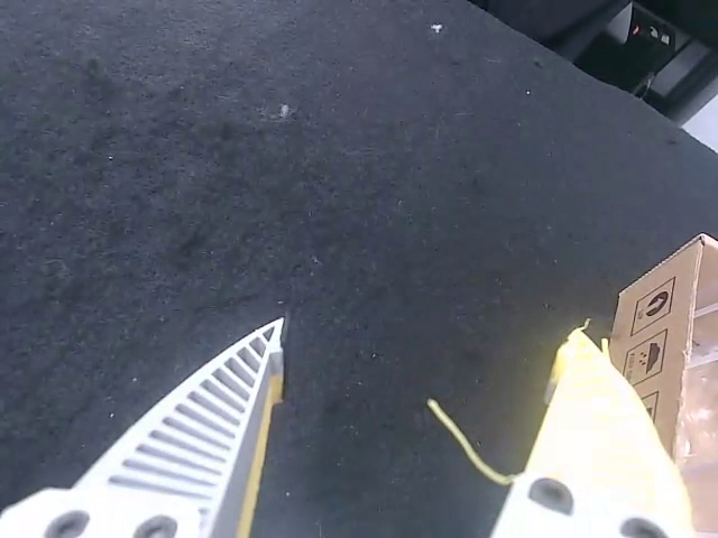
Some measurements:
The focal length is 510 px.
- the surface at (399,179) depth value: 10.1 in
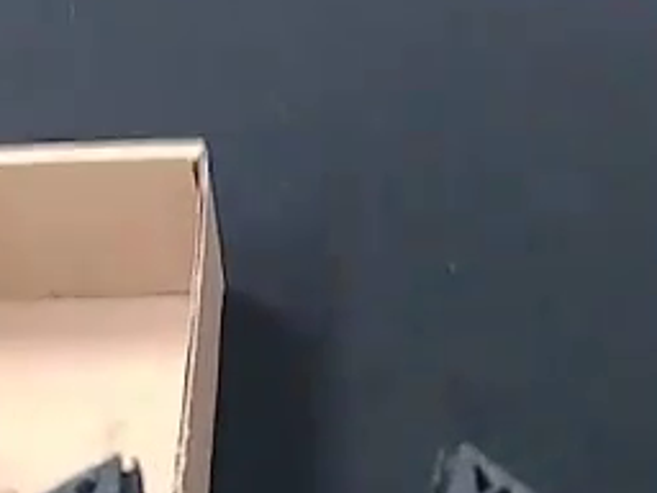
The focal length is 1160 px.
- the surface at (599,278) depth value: 12.1 in
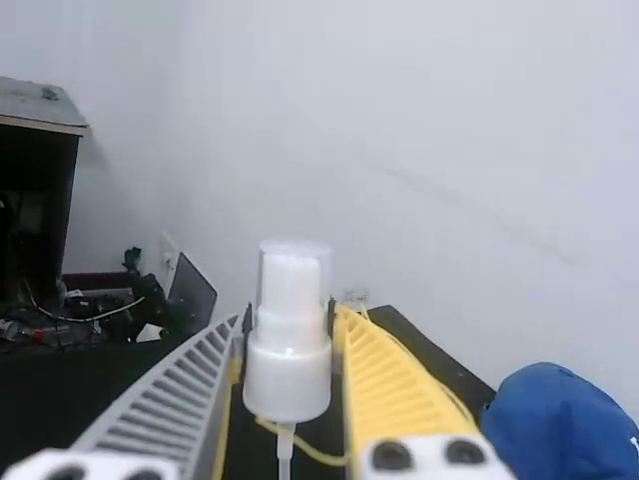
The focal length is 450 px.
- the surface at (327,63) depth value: 38.5 in
